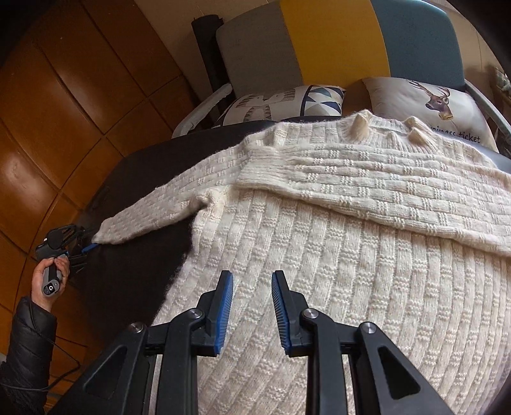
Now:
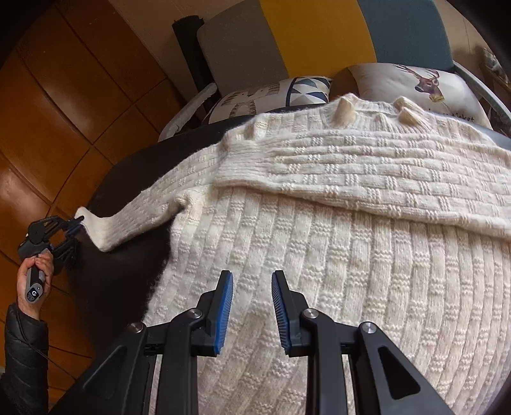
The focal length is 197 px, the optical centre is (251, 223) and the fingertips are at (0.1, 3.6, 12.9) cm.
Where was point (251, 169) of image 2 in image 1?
[273, 175]
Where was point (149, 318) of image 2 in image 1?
[166, 308]
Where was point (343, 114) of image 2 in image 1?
[358, 130]
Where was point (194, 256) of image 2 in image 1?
[215, 251]
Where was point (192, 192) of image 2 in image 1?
[214, 192]
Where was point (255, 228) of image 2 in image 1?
[276, 229]
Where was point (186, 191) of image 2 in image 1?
[208, 189]
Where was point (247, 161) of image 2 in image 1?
[269, 167]
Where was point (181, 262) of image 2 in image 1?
[202, 256]
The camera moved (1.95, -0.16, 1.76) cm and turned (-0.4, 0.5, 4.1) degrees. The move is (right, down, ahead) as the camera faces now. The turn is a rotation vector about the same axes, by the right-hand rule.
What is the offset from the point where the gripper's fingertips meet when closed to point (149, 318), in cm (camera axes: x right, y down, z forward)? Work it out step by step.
In image 1: (166, 308)
Lens distortion: too large to triangulate
Depth by eye ≈ 16.4 cm
Right of the camera ≈ -10.3 cm
Down from the camera ≈ 9.7 cm
From the fingertips = (right, down, depth) - fingertips = (-10.3, 9.7, 16.4) - (0.1, 3.6, 12.9) = (-10.4, 6.1, 3.5) cm
Would the fingertips close on that exact spot? no
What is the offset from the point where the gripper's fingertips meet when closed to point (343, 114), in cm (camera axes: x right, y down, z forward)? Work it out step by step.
In image 1: (358, 130)
Lens distortion: too large to triangulate
Depth by eye ≈ 21.5 cm
Right of the camera ≈ 12.5 cm
Down from the camera ≈ -14.6 cm
From the fingertips = (right, down, depth) - fingertips = (12.5, -14.6, 21.5) - (0.1, 3.6, 12.9) = (12.4, -18.2, 8.6) cm
Would the fingertips close on that exact spot? no
